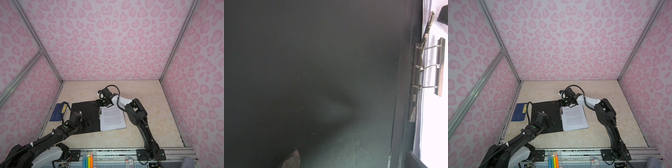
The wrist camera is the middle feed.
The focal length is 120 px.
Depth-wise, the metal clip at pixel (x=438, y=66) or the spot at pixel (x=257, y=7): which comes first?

The spot at pixel (x=257, y=7) is nearer.

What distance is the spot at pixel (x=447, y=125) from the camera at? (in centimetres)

The camera is 17.3 cm from the spot at pixel (x=447, y=125).

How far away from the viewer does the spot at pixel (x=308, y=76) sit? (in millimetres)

106 mm from the camera.

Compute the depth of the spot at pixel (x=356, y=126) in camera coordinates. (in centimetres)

11.9 cm, roughly.

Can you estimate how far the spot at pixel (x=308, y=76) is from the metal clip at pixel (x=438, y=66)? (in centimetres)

I'd say 15.3 cm.

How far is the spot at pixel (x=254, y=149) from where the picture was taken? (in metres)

I'd say 0.092 m.

